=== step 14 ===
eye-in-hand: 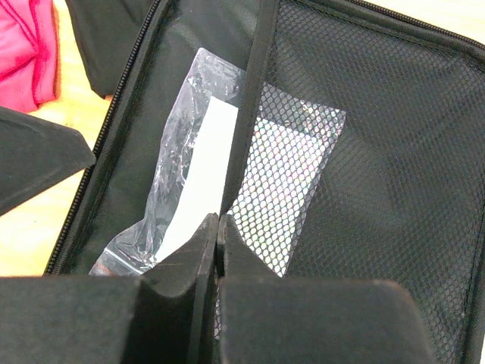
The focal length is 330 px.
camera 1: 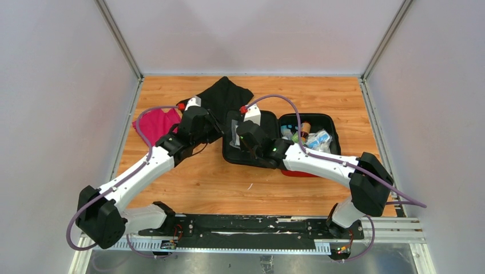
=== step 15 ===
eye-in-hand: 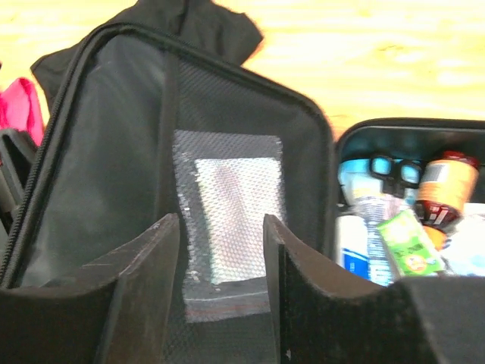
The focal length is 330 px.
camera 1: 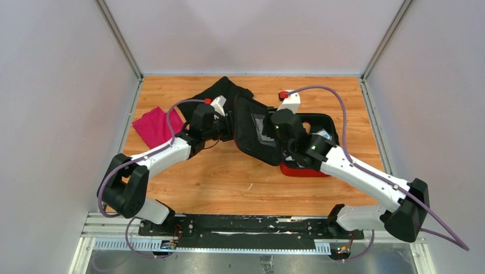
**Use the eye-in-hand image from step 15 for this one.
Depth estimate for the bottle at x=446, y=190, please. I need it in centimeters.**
approx. 31.8 cm

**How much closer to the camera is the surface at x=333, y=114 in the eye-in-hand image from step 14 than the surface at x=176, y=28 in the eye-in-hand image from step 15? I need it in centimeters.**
29.3 cm

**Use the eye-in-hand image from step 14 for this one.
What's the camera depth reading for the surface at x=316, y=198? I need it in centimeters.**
approx. 17.0 cm

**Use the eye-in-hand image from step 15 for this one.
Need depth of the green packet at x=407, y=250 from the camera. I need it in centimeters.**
approx. 30.5 cm

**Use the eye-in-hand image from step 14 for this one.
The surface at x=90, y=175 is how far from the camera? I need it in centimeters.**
approx. 16.0 cm

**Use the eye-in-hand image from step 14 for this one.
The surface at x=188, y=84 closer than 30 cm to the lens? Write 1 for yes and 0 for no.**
1

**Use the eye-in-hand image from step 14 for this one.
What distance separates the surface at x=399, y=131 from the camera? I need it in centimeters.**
approx. 18.5 cm

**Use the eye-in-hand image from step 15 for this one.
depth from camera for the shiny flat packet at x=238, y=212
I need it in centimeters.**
approx. 24.0 cm

